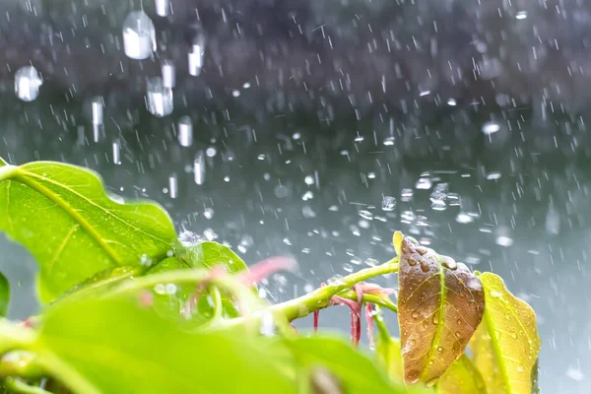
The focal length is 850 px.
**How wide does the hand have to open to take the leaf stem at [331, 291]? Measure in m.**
0.004 meters.

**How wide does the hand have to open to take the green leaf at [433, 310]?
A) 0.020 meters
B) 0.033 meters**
B

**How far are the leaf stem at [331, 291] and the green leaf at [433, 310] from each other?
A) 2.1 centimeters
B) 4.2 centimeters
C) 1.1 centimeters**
B

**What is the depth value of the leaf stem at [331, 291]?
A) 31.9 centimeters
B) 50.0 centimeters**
A

